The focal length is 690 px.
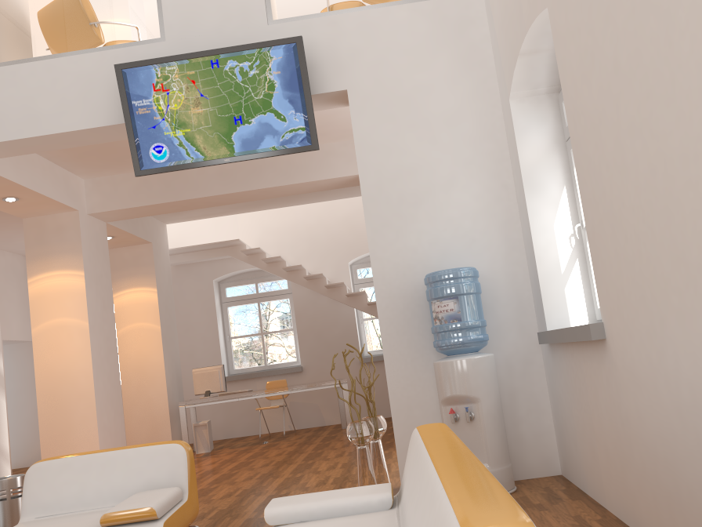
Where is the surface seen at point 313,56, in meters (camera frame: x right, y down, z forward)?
(-0.29, -1.57, 5.32)

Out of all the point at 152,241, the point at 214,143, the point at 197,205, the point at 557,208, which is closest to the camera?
the point at 557,208

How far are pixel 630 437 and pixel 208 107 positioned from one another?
143 inches

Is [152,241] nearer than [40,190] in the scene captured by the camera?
No

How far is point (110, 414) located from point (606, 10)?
6732 millimetres

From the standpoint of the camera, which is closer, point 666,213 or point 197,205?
point 666,213

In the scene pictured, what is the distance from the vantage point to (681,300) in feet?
7.76

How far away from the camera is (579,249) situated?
4.67 metres

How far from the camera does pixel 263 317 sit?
13681 millimetres

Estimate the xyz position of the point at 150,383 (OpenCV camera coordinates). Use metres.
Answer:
(-2.76, 1.66, 9.62)

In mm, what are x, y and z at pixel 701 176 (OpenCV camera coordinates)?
(1066, -263, 2095)

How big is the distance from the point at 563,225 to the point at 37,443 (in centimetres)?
972

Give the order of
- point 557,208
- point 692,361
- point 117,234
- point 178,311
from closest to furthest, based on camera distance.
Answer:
1. point 692,361
2. point 557,208
3. point 117,234
4. point 178,311

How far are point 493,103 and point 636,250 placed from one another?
2682mm

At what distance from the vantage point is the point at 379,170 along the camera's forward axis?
516 cm

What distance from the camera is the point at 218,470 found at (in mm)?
7501

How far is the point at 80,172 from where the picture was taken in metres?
7.64

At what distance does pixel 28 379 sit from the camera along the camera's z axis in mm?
11361

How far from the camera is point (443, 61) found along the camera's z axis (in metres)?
5.23

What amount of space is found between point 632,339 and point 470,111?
2690 millimetres

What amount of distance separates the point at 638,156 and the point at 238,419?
31.9ft

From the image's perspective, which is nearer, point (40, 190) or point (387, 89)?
point (387, 89)

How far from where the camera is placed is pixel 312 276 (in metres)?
10.5
